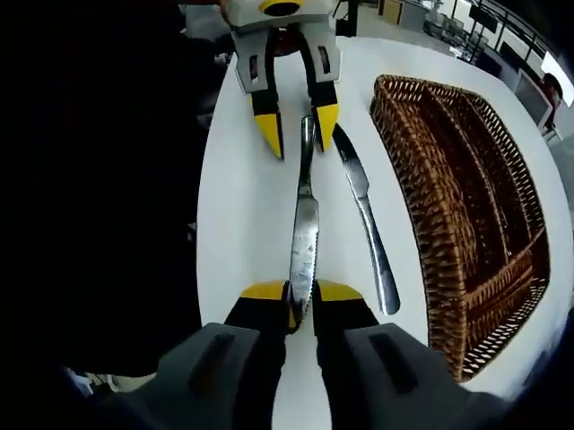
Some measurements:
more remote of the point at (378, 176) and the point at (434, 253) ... the point at (378, 176)
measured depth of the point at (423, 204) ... 5.6 inches
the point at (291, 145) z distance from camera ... 8.4 inches
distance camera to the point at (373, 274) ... 5.9 inches
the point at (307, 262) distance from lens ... 5.8 inches
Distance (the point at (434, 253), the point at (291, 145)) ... 7.4 inches
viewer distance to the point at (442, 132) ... 7.0 inches
